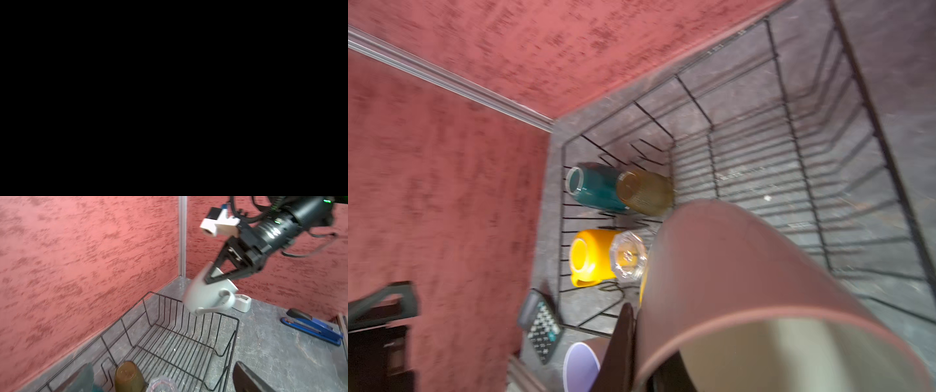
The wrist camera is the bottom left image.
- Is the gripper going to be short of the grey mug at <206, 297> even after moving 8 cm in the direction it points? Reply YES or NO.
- YES
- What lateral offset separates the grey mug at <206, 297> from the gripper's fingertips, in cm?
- Maybe 8.9 cm right.
